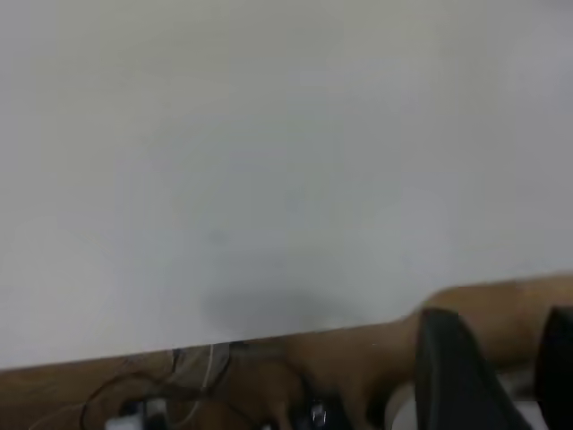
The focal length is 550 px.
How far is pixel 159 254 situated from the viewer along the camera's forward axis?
52.4cm

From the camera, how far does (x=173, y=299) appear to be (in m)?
0.52

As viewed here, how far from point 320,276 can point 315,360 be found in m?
0.08

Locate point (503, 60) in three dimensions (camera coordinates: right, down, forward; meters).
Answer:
(0.196, -0.150, 0.514)

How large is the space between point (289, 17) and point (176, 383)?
1.192 ft

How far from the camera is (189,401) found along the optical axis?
20.04 inches

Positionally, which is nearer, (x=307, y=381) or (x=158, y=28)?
(x=307, y=381)

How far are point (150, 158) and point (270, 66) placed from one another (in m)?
0.15

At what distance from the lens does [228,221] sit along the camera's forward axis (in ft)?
1.71

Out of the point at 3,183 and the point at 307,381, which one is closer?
the point at 307,381

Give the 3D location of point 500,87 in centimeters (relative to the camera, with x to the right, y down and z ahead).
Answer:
(19.3, -12.5, 51.3)

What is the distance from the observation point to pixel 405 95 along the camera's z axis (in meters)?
0.52

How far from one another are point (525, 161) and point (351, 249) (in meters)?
0.18

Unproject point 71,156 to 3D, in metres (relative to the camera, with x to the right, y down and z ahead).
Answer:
(-0.215, -0.064, 0.537)

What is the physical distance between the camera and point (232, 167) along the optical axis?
525mm

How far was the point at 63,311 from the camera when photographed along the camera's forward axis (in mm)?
526

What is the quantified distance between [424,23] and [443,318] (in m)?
0.46

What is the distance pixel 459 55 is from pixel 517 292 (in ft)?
0.74

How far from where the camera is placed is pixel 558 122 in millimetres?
507

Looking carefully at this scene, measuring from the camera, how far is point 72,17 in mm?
546
